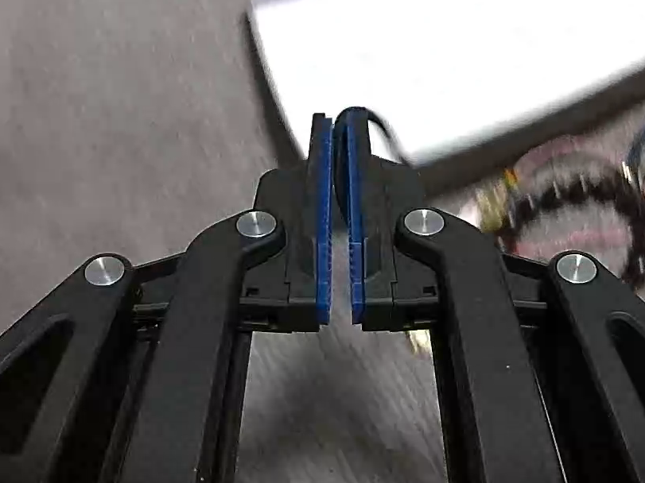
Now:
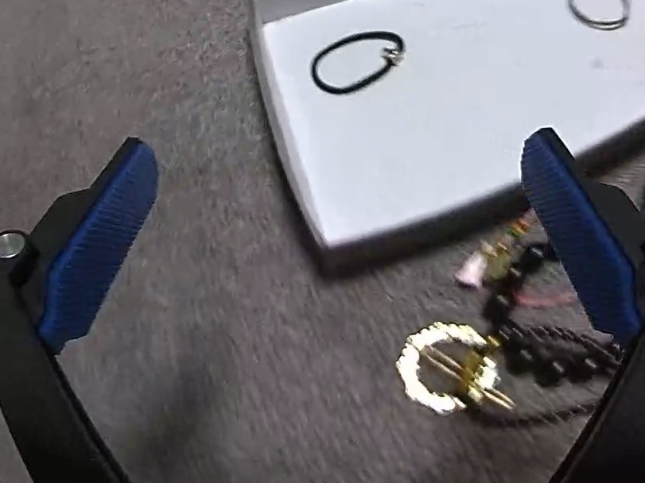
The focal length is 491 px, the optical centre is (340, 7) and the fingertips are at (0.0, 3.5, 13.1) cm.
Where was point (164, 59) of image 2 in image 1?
[159, 37]
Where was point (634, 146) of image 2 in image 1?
[615, 107]
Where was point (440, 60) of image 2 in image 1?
[423, 34]
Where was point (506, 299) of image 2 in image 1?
[504, 246]
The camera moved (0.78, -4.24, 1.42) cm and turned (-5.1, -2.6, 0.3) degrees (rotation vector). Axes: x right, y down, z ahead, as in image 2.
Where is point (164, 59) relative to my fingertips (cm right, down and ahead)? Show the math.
In image 1: (159, 37)
Lens distortion: small
Without the rotation = (159, 37) rotated by (5.1, 2.6, -0.3) degrees = (184, -6)
Parallax in y = -6 - 59 = -65 px
Pixels from centre = -6 - 7 = -13 px
Depth = (focal length * move down - pixels from centre * move ahead) / parallax = (491 * (-4.24) - (-13) * 1.42) / (-65) = (-2081.84 - (-18.46)) / (-65) = -2063.38 / (-65) = 31.7 cm
Right of the camera ~ -12.0 cm
Down from the camera ~ 3.5 cm
Offset = (right, down, depth) - fingertips = (-12.0, 3.5, 31.7) - (0.0, 3.5, 13.1) = (-12.0, 0.0, 18.6) cm
Between the fingers? no
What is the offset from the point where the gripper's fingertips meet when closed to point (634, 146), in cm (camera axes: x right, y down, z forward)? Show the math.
In image 1: (615, 107)
Lens distortion: too large to triangulate
Estimated depth ~ 22.3 cm
Right of the camera ~ 15.8 cm
Down from the camera ~ 7.5 cm
Offset = (right, down, depth) - fingertips = (15.8, 7.5, 22.3) - (0.0, 3.5, 13.1) = (15.8, 4.0, 9.2) cm
Between the fingers? no
